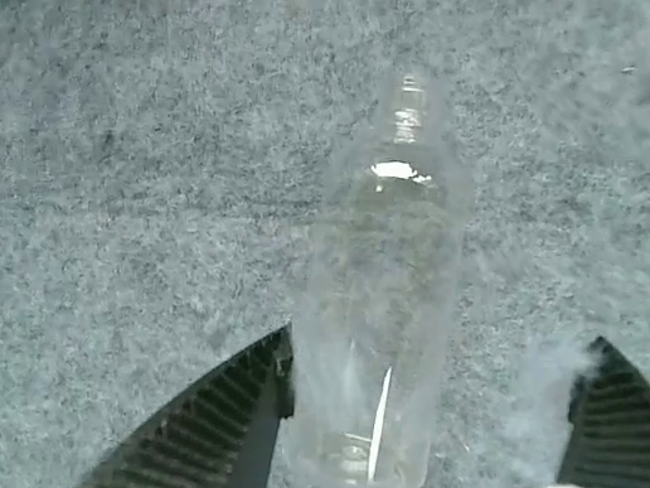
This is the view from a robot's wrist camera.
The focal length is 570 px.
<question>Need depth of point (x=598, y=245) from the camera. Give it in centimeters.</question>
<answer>It's roughly 16.8 centimeters from the lens.</answer>
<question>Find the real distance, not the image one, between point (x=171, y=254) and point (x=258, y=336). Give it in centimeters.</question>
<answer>Roughly 4.2 centimeters in a straight line.</answer>
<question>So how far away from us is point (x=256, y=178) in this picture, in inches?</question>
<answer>It's about 7.6 inches away.</answer>
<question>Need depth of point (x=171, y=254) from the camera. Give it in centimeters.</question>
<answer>Roughly 19.8 centimeters.</answer>
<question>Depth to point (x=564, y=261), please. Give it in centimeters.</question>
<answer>About 17.0 centimeters from the camera.</answer>
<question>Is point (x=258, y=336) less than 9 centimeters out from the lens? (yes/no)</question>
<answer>no</answer>
